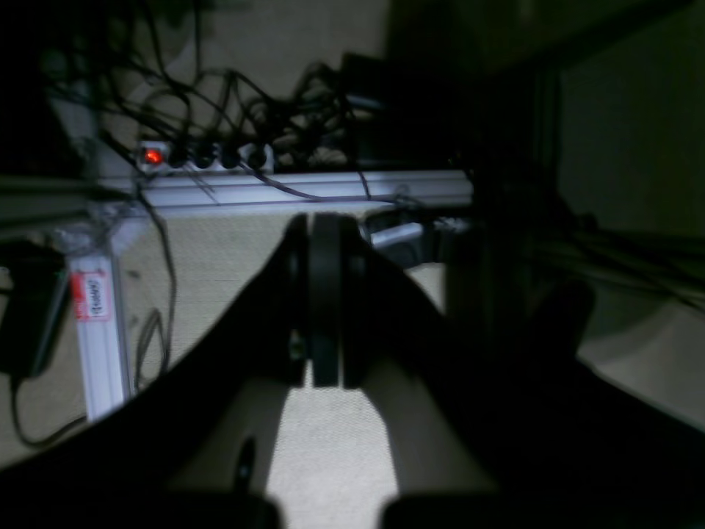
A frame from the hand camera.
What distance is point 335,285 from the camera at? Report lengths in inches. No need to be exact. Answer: Roughly 4 inches.
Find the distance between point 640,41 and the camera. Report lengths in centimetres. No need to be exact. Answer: Roughly 37 centimetres.
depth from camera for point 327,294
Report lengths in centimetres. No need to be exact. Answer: About 9 centimetres.
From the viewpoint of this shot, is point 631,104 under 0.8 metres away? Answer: yes
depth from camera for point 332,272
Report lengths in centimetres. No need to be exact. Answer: Estimated at 9 centimetres.
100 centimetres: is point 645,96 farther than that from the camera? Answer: no
